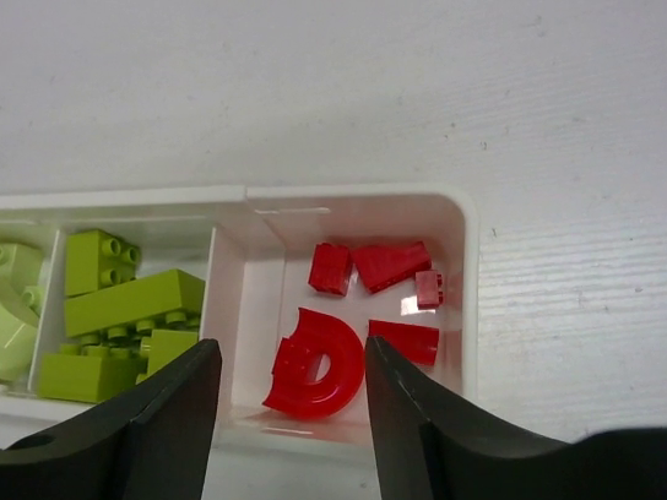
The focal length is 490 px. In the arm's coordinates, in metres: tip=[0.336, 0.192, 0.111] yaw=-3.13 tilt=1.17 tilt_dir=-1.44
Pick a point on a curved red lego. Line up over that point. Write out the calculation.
Curved red lego: pixel (299, 395)
Spot straight below the gripper: (343, 371)
Offset right in the image ≈ -0.020 m
Offset up in the image ≈ -0.010 m
Image right, in the arm's axes = (cos(yaw), sin(yaw)) = (cos(-3.13), sin(-3.13)) = (-1.000, -0.012)
Image up, in the arm's axes = (-sin(yaw), cos(yaw)) = (0.012, -1.000)
Move = offset right * image right + offset up * image up = -0.020 * (-1.000, -0.012) + (-0.010) * (0.012, -1.000) = (0.020, 0.010) m
New position = tip + move = (0.336, 0.192) + (0.020, 0.010) = (0.356, 0.202) m
Distance to move = sqrt(0.020^2 + 0.010^2) = 0.022 m
Already lined up (within 0.02 m)? 0.022 >= 0.02, so no
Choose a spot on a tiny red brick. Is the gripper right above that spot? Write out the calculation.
Tiny red brick: pixel (332, 264)
Spot straight below the gripper: (343, 371)
Offset right in the image ≈ -0.002 m
Offset up in the image ≈ 0.048 m
Image right, in the arm's axes = (cos(yaw), sin(yaw)) = (cos(-3.13), sin(-3.13)) = (-1.000, -0.012)
Image up, in the arm's axes = (-sin(yaw), cos(yaw)) = (0.012, -1.000)
Move = offset right * image right + offset up * image up = -0.002 * (-1.000, -0.012) + 0.048 * (0.012, -1.000) = (0.003, -0.048) m
New position = tip + move = (0.336, 0.192) + (0.003, -0.048) = (0.339, 0.144) m
Distance to move = sqrt(0.003^2 + (-0.048)^2) = 0.048 m
Lined up (within 0.02 m)? 0.048 >= 0.02, so no
